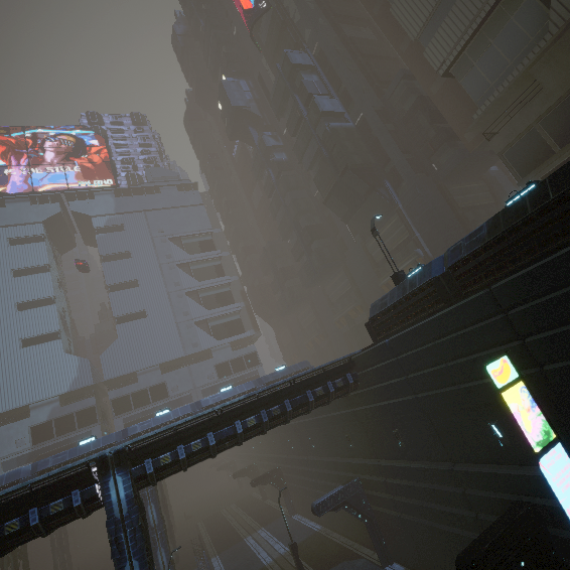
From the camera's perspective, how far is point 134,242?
61.0 meters

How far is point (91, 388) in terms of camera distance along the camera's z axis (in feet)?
165

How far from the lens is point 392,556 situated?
793 inches

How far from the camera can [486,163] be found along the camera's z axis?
1231 inches

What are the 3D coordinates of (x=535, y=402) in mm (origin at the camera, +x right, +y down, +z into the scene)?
(7755, 3625, 9804)

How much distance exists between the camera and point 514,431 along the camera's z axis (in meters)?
11.2

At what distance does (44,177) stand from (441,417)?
74430 mm

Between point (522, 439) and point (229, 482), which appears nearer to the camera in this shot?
point (522, 439)

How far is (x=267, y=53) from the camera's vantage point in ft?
154

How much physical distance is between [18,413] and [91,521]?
36.4 m

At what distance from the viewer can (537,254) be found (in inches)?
378

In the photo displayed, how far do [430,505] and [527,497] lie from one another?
18.9 ft

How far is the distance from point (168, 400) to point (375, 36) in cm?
5955

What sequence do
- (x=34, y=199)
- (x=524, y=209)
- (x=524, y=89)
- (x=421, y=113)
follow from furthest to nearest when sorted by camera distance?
(x=34, y=199), (x=421, y=113), (x=524, y=89), (x=524, y=209)

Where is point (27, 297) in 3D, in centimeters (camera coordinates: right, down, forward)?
(-4038, 194, 5174)

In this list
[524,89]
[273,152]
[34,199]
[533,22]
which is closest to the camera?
[533,22]

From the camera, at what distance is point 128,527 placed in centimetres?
1280

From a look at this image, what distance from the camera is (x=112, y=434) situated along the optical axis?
26392 mm

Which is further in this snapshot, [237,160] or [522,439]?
[237,160]

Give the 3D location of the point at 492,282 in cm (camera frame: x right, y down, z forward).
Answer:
(716, -9, 1090)

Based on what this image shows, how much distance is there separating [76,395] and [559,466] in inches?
2313

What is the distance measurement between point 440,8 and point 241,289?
171 ft
